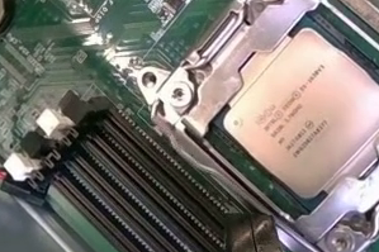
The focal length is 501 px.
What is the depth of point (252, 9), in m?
0.161
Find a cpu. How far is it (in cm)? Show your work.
Pixel: (309, 114)
Endpoints: (258, 163), (352, 61)
Size in pixels = √((352 - 258)² + (163 - 61)²) = 139 px
Actual size ≈ 4.3 cm
Distance from the camera = focal length × actual size / size in pixels = 501 × 4.3 / 139 = 15.5 cm
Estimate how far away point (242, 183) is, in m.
0.167
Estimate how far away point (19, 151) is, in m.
0.189
